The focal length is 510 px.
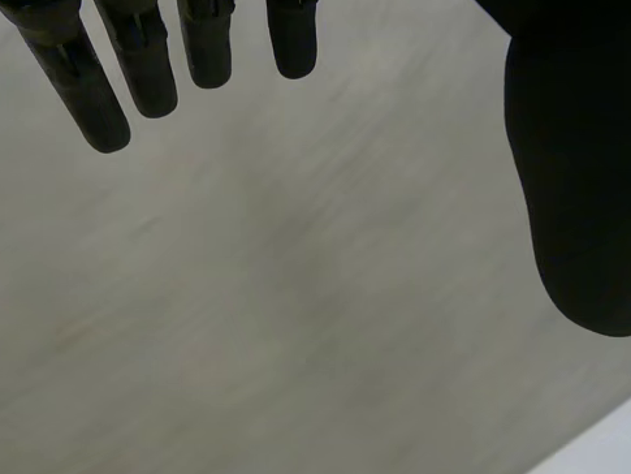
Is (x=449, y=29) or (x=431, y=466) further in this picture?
(x=449, y=29)

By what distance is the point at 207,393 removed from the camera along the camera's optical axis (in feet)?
1.871

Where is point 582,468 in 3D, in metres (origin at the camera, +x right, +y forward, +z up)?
(0.318, 0.597, -0.276)

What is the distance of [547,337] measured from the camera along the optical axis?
0.708 meters

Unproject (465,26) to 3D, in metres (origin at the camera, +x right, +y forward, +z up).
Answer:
(0.226, 0.788, 0.317)

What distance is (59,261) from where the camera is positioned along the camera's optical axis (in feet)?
1.835

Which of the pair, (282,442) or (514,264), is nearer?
(282,442)

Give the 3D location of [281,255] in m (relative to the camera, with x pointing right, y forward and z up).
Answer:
(-0.042, 0.631, -0.024)

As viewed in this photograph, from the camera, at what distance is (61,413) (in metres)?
0.526

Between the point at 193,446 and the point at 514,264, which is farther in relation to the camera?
the point at 514,264

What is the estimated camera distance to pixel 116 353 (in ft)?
1.817

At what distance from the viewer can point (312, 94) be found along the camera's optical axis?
691 mm

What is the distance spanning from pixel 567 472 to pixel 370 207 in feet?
1.328

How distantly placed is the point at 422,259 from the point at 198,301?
29.6cm

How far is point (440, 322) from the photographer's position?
2.196 ft

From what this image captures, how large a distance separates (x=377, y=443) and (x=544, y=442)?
0.239 m

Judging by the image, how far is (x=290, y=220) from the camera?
64.4cm

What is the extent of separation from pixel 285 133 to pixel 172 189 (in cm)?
16.3

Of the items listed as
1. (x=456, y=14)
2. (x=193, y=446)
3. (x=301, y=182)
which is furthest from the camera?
(x=456, y=14)

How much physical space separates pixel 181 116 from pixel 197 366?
30.4cm

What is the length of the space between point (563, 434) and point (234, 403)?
0.449m

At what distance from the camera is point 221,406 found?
1.875 feet

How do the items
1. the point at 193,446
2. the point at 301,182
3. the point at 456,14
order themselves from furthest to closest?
the point at 456,14 > the point at 301,182 > the point at 193,446
